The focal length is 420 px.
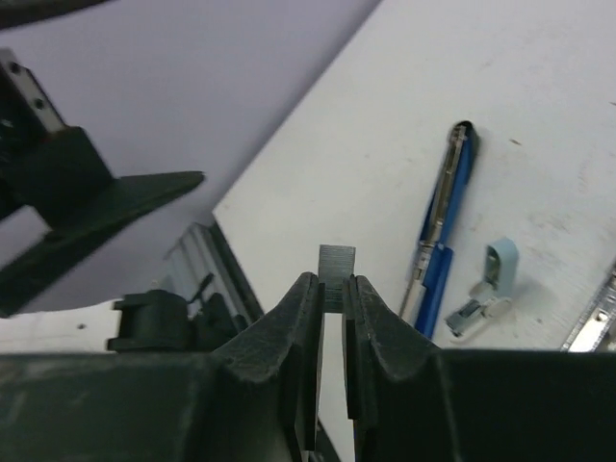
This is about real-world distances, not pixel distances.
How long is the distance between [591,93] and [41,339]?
60.3 cm

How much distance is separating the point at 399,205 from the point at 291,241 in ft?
0.56

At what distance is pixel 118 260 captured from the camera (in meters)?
0.77

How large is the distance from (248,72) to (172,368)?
27.46 inches

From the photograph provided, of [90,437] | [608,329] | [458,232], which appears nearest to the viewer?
[90,437]

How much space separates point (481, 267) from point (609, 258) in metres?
0.10

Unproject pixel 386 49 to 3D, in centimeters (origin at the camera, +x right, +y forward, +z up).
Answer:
(11.9, 62.1, 27.4)

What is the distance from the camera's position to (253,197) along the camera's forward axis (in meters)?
0.69

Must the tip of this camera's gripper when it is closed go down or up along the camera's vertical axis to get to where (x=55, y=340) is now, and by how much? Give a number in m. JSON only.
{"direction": "down", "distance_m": 0.096}

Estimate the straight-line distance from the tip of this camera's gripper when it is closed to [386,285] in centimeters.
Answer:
30.9

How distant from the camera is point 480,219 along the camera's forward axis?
1.317ft

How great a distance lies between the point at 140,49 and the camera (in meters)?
0.60

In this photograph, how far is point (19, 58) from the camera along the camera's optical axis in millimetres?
549

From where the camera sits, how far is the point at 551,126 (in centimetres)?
39.1

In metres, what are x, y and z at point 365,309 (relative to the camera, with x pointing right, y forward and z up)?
(0.014, 0.104, -0.020)

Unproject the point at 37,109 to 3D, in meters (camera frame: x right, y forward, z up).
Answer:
(-0.150, 0.242, 0.068)

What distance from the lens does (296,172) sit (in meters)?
0.64

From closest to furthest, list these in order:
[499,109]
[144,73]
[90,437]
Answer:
1. [90,437]
2. [499,109]
3. [144,73]

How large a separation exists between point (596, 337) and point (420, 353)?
10.79 inches

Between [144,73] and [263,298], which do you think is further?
[144,73]

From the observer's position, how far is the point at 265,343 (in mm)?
85

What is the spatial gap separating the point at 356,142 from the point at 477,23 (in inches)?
8.51

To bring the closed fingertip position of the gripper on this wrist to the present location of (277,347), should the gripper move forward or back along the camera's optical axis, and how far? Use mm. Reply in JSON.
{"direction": "back", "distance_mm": 68}

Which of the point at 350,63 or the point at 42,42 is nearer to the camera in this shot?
the point at 42,42

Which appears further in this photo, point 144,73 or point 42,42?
point 144,73

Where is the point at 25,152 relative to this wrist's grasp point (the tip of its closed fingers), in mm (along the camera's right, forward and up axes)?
(-164, 91, 61)

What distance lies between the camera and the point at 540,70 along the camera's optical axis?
424 millimetres
